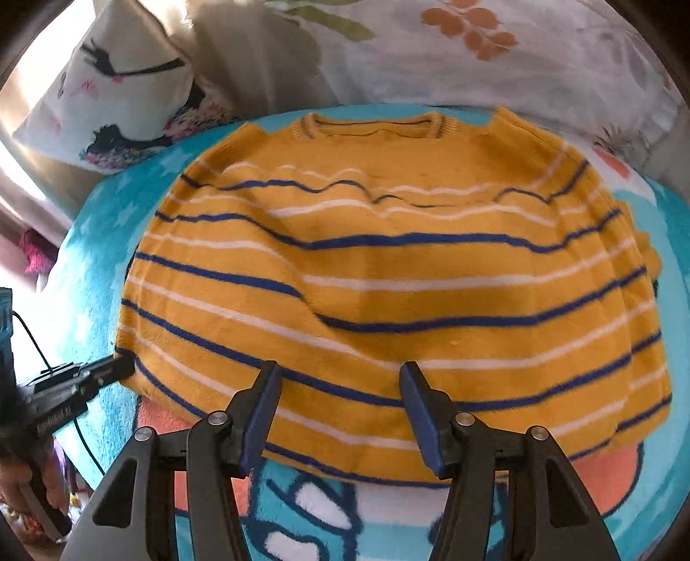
Operator: How far into the scene is the spot at pixel (312, 406), counting from the camera? Answer in a sentence.
Robot: That's 0.115 m.
Operator: What's the distance between the spot at pixel (129, 260) and the spot at pixel (469, 357)? Answer in a sentence.
Robot: The distance is about 0.336 m.
Operator: What is the depth value of the spot at pixel (469, 357)? Answer in a sentence.
Robot: I'd estimate 0.116 m.
Operator: Compared with the spot at pixel (511, 450), is the spot at pixel (231, 158) farther from the camera?
Robot: Yes.
